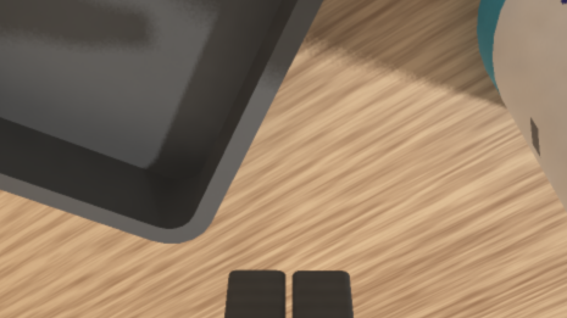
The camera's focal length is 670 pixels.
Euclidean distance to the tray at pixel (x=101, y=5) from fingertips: 8.6 centimeters
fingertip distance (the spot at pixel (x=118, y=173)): 8.3 centimeters
